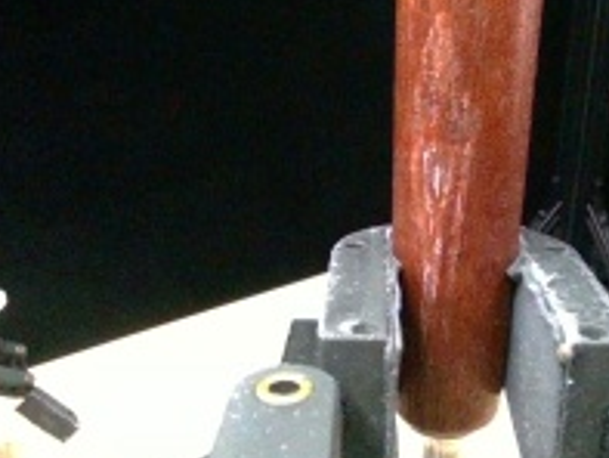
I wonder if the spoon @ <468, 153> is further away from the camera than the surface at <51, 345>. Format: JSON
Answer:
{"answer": false}
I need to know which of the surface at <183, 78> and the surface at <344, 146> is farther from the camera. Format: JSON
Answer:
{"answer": "surface at <344, 146>"}
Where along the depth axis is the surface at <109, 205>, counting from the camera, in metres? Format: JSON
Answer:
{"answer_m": 1.21}
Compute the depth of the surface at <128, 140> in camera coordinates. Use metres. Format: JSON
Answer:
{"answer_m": 1.18}
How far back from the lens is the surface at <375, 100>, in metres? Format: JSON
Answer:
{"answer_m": 1.34}
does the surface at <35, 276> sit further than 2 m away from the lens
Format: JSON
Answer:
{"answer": false}
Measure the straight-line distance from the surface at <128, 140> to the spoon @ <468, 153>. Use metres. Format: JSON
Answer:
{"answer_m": 1.15}
